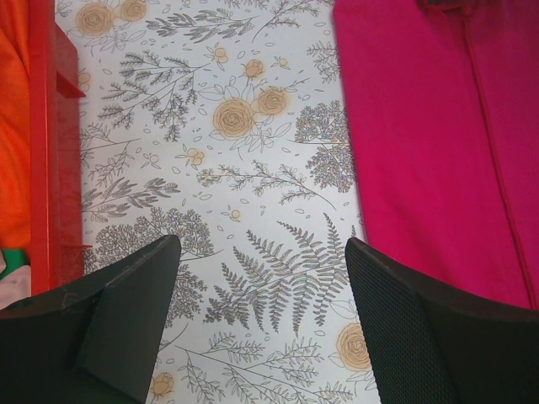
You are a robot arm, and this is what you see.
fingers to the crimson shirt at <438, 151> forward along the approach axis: 15.1 centimeters.
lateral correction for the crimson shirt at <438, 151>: Right 16.2 centimeters.
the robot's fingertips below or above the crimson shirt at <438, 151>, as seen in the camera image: Below.
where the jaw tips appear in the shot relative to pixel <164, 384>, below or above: Above.
